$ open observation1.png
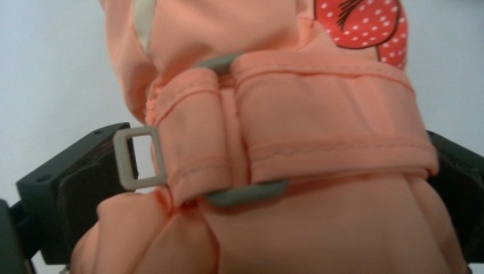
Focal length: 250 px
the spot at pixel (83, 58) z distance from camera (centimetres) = 14.8
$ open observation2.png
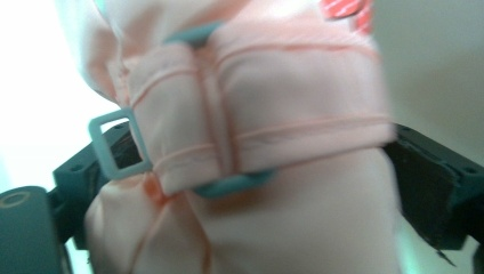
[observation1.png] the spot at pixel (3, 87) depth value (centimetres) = 14.1
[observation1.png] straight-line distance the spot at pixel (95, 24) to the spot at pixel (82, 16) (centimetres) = 1.0
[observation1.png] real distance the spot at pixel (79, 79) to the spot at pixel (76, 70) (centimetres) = 0.6
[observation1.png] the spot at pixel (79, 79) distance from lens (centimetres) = 14.4
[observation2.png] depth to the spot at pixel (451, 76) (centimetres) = 14.7
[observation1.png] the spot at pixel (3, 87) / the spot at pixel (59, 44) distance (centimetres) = 3.9
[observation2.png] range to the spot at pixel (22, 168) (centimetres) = 13.9
